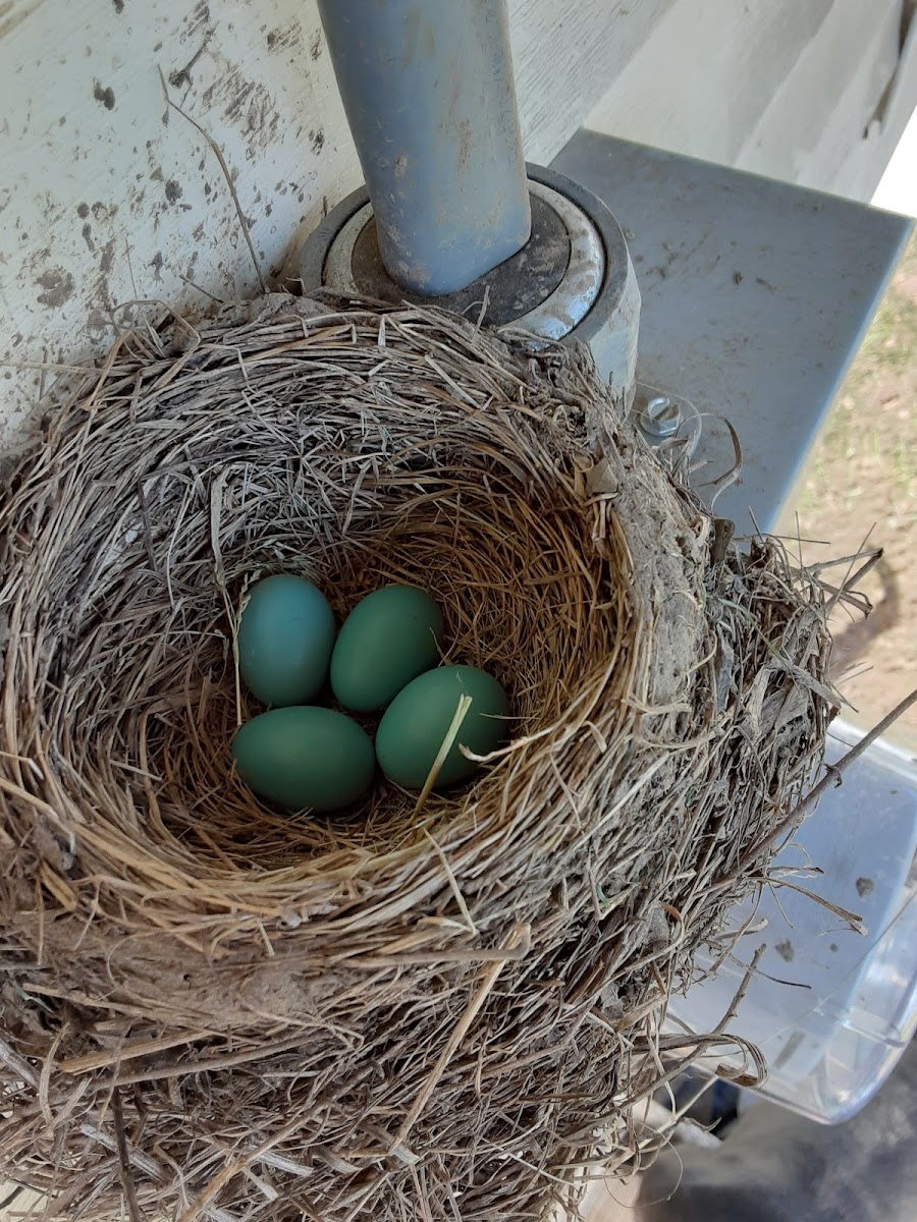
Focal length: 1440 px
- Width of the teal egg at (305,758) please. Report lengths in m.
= 0.020
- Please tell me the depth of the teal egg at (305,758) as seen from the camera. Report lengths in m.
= 0.278
